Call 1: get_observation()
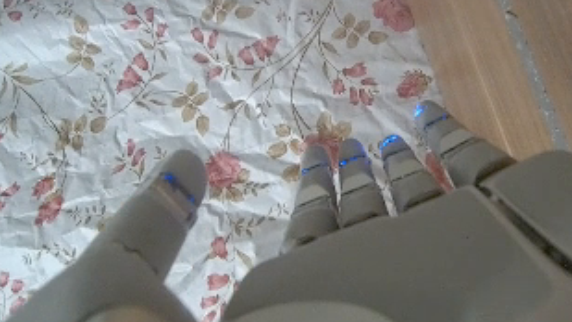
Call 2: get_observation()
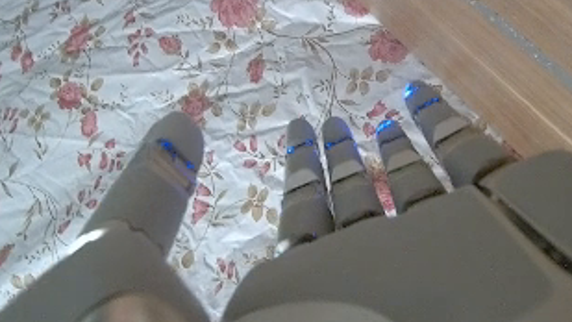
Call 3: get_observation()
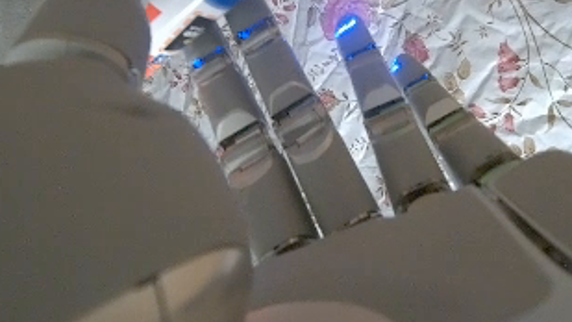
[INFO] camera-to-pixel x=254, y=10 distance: 5.2 inches
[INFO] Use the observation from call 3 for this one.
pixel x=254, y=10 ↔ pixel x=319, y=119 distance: 1.6 inches
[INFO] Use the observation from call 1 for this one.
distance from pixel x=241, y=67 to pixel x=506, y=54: 13.4 inches
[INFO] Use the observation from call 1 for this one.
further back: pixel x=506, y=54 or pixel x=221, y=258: pixel x=221, y=258
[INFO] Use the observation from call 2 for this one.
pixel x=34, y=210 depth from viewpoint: 30.6 inches
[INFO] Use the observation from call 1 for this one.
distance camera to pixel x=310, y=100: 20.4 inches
